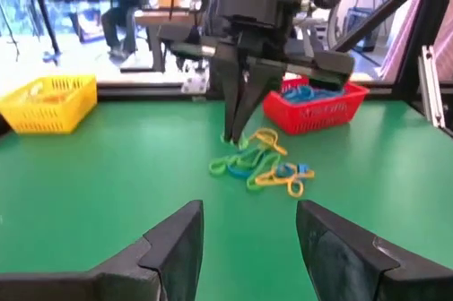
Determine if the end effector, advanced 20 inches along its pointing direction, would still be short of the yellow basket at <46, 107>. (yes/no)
No.
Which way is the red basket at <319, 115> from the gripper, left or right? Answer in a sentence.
I'd say right.
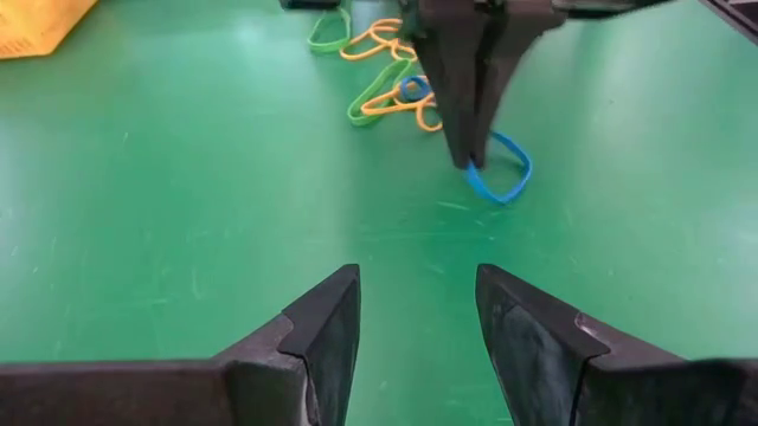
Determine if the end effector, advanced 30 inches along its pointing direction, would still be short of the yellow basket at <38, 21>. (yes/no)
No.
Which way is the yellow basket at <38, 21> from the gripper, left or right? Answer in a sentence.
I'd say left.
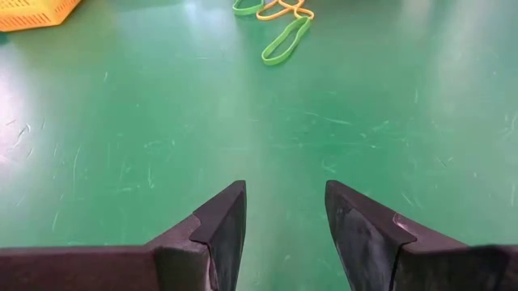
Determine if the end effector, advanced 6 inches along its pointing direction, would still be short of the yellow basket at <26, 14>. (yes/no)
Yes.
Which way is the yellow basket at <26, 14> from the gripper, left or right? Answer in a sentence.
I'd say left.
